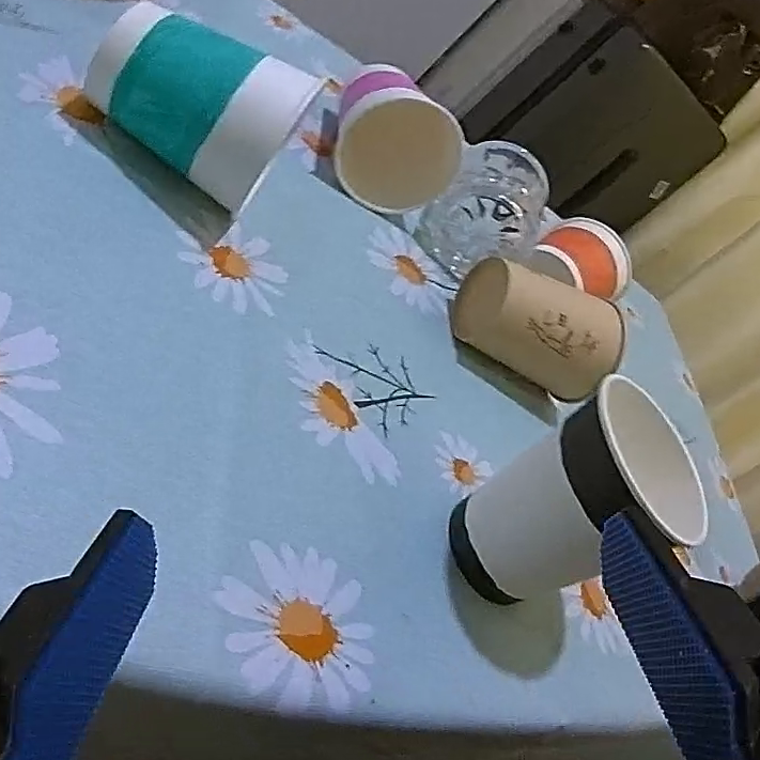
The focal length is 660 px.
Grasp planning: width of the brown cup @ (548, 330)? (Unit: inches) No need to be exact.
About 2 in
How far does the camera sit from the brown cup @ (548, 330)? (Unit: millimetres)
About 355 mm
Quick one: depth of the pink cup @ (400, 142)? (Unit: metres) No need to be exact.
About 0.37 m
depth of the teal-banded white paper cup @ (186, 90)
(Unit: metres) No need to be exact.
About 0.25 m
